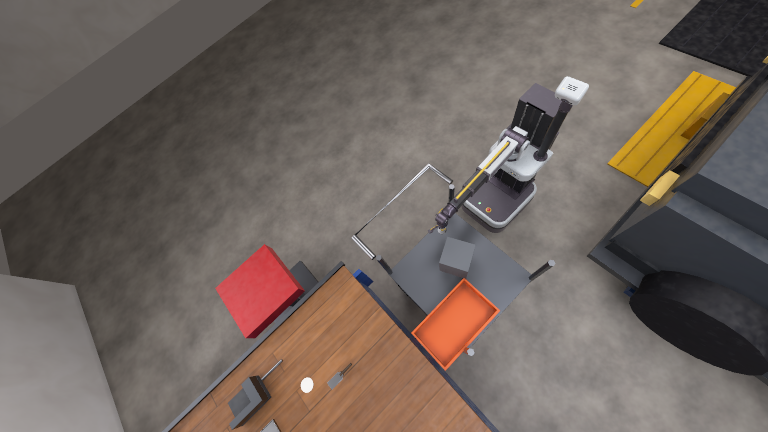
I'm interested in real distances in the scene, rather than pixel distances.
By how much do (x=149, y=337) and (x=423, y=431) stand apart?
3037 mm

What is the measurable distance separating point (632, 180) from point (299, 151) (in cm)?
351.2

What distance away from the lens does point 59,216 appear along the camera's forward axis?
401.0cm

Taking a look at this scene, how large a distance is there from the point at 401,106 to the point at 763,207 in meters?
3.023

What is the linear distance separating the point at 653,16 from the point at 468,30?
2.071 metres

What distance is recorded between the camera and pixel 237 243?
3.299m

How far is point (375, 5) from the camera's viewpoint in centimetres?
447.8

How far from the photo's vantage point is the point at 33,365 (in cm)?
256.1

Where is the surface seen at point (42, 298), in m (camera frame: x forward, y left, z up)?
(3.074, 3.565, -0.861)

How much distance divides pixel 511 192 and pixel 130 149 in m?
5.141

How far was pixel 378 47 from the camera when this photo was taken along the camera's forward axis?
4.104 meters

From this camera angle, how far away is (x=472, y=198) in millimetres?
2707

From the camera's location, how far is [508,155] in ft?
6.186

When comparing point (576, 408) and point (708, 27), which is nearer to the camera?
point (576, 408)

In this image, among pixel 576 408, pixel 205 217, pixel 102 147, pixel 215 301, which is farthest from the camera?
pixel 102 147

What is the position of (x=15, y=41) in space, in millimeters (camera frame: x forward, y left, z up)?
(4667, 5841, 2766)

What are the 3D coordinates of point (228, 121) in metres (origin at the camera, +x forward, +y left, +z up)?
(4.102, 2.166, 1.316)

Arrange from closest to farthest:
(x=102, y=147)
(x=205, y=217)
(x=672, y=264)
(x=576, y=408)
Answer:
(x=672, y=264), (x=576, y=408), (x=205, y=217), (x=102, y=147)

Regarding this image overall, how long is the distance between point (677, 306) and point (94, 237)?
583.2 centimetres

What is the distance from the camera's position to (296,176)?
3.505 metres

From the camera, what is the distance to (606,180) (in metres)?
2.788

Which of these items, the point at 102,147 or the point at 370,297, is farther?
the point at 102,147

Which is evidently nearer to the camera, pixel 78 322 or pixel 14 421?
pixel 14 421
